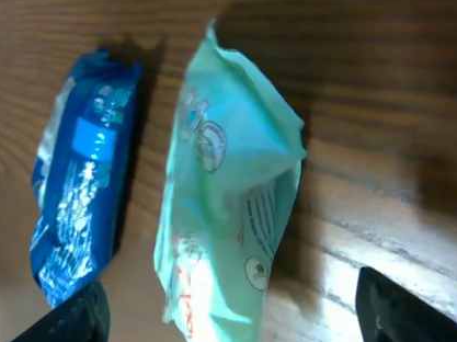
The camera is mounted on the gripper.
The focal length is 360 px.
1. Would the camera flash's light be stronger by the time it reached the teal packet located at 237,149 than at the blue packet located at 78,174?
Yes.
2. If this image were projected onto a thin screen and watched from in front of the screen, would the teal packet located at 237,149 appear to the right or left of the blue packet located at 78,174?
Right.
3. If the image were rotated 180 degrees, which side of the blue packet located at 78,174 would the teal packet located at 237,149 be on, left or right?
Left.
